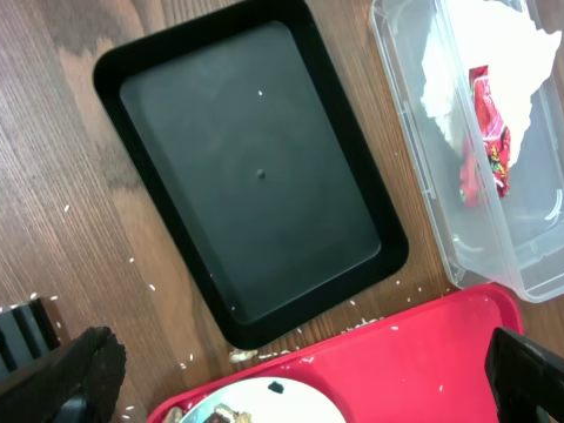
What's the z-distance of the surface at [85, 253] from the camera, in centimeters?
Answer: 33.8
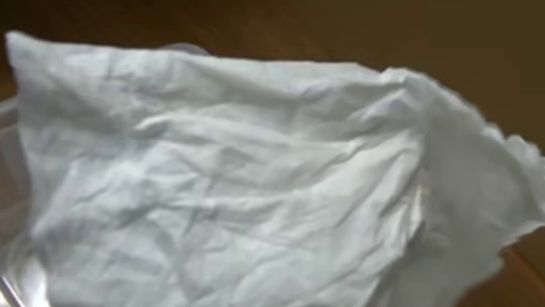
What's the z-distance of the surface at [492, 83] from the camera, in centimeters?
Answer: 36.2
